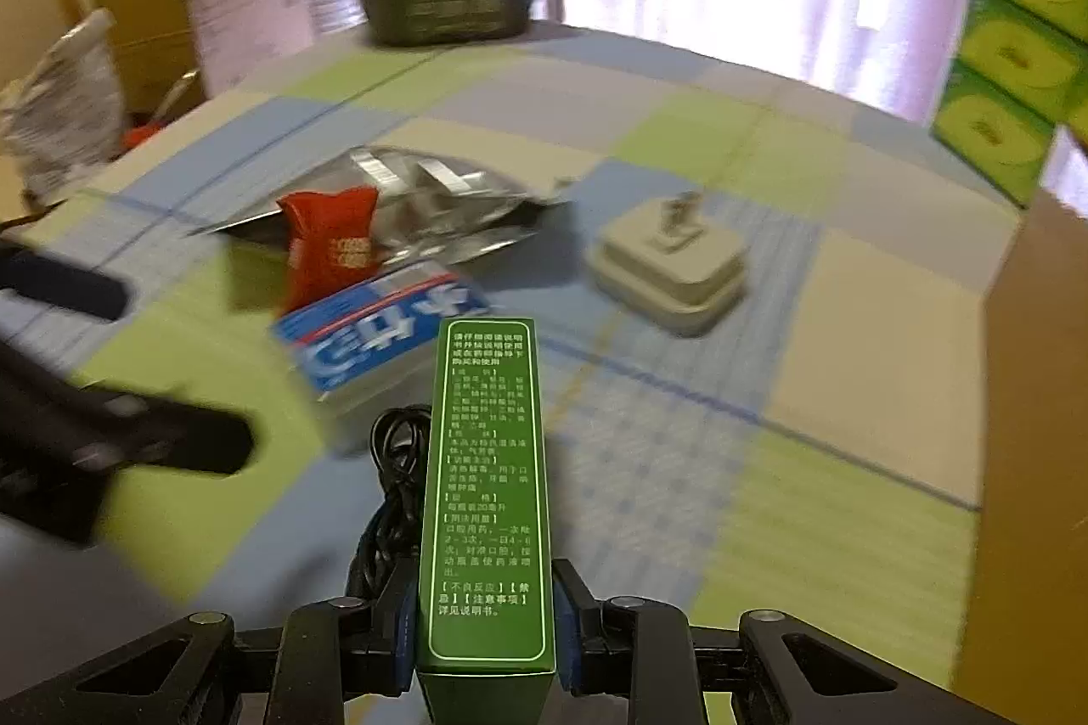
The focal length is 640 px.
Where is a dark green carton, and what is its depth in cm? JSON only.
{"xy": [487, 653], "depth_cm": 9.7}
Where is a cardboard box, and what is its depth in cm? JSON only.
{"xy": [983, 124], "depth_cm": 37.1}
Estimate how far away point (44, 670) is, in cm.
17.3
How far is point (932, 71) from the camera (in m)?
0.921
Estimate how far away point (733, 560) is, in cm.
20.1
